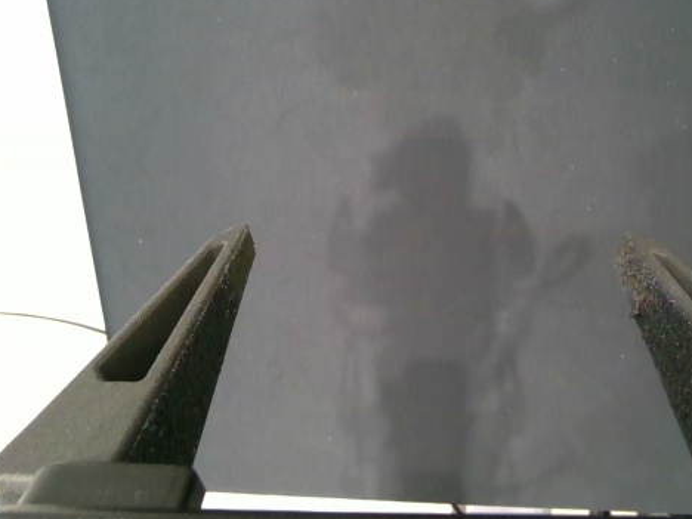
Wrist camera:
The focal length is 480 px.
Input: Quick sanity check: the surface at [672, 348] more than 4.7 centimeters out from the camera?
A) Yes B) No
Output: A)
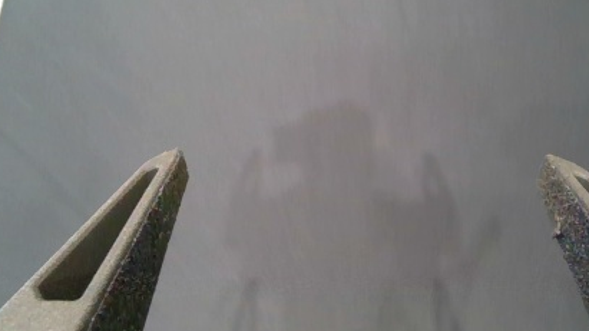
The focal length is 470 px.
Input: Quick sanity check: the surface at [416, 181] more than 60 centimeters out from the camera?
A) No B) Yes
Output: A)
